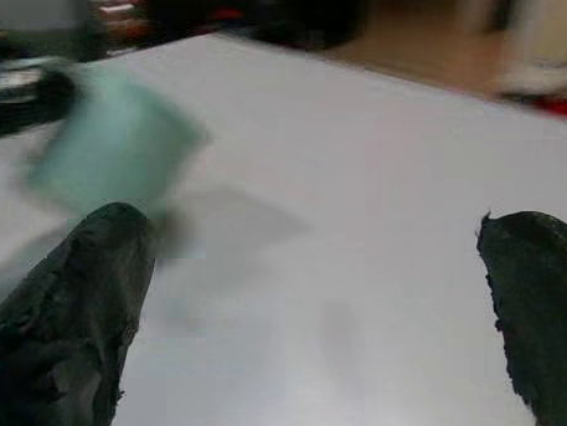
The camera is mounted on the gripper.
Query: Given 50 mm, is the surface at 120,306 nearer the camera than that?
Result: No
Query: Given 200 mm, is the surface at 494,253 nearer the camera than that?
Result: Yes
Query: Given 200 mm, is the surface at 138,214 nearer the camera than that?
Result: Yes
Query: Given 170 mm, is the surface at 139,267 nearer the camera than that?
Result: Yes
